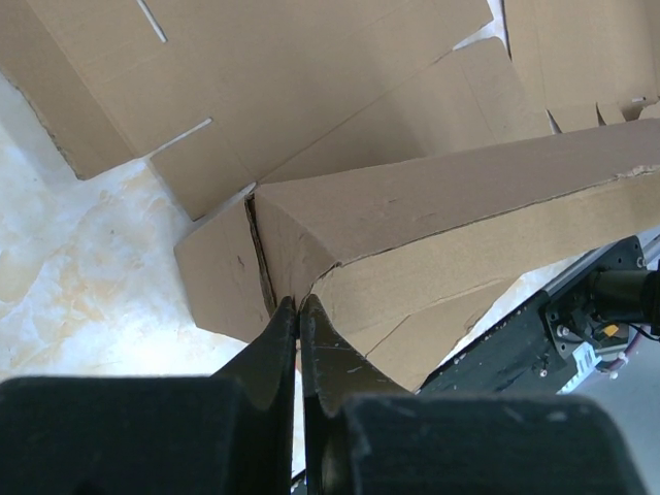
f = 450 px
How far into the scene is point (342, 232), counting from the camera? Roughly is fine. 5 in.
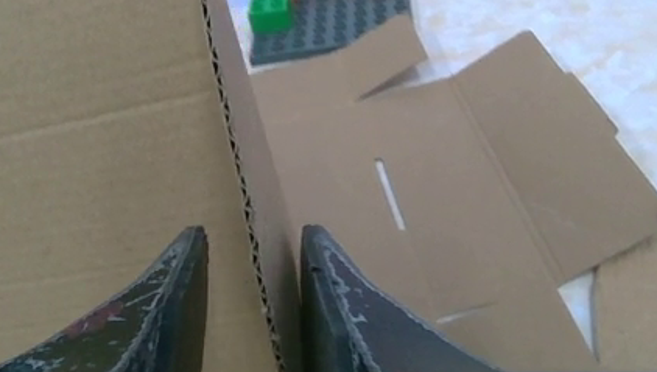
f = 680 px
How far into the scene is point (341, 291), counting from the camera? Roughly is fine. 4 in.
